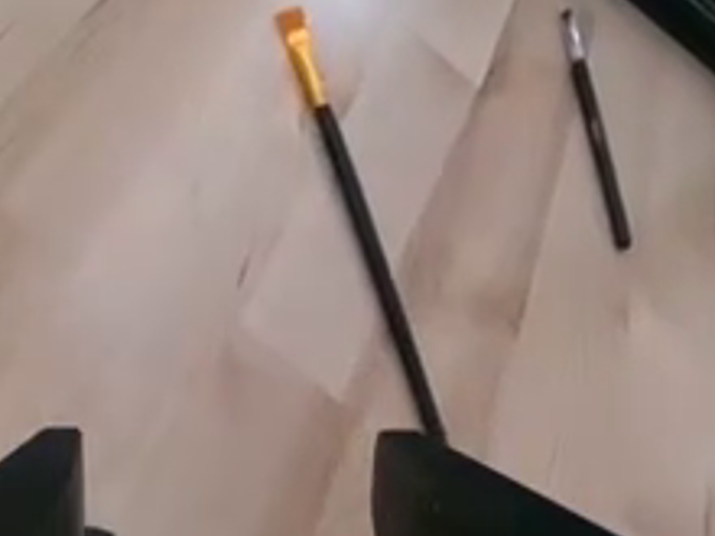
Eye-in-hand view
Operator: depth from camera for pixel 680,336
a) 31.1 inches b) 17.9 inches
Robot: b)
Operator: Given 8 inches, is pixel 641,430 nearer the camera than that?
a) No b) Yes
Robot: a)
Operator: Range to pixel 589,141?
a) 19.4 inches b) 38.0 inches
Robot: a)
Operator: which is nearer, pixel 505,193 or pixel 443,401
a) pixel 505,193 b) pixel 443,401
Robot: b)
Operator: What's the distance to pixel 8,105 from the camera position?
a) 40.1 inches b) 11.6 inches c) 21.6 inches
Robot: b)
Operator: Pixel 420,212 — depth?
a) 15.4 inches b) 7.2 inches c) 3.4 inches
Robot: a)
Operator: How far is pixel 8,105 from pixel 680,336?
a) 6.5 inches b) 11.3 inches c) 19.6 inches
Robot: b)
